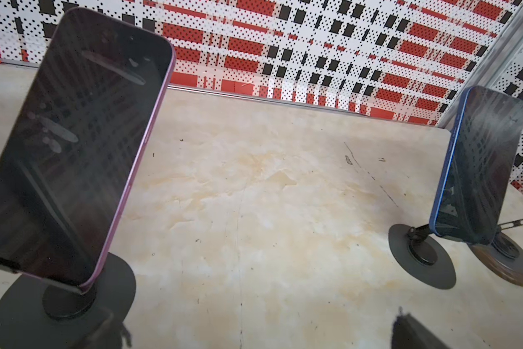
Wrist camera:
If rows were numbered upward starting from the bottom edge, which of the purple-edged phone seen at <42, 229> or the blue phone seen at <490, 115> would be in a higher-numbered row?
the blue phone

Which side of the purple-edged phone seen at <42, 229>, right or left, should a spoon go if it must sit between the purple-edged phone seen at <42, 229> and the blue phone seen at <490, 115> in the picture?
right

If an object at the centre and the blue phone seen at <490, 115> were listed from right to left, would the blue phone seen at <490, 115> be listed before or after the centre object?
before

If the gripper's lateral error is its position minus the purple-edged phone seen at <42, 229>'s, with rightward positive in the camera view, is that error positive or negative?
positive

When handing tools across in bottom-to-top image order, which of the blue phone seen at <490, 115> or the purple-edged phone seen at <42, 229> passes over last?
the blue phone

